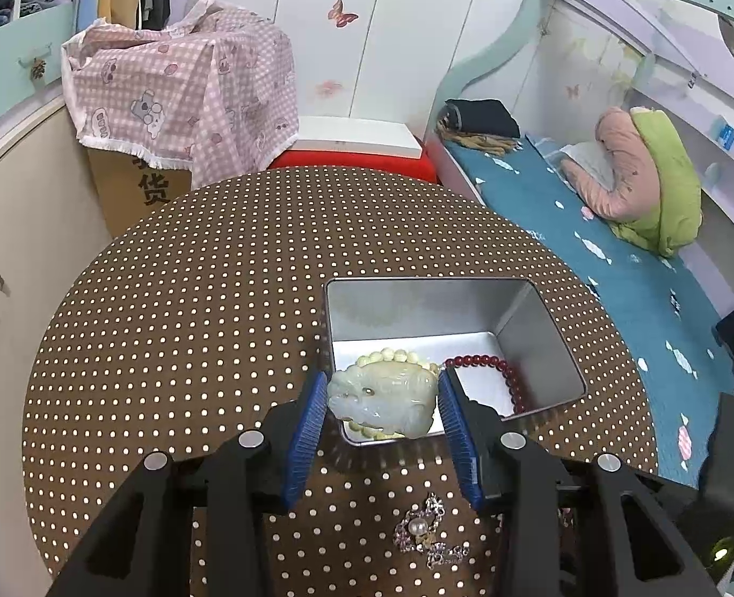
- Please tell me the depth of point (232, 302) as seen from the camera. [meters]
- 0.249 meters.
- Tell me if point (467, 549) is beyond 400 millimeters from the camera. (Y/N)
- N
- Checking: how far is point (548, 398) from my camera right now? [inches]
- About 7.5 inches.
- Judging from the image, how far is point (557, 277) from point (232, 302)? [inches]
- Close to 13.2 inches.
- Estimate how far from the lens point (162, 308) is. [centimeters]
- 23.2 centimeters or so.
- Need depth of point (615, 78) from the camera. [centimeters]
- That's 116.5 centimeters.
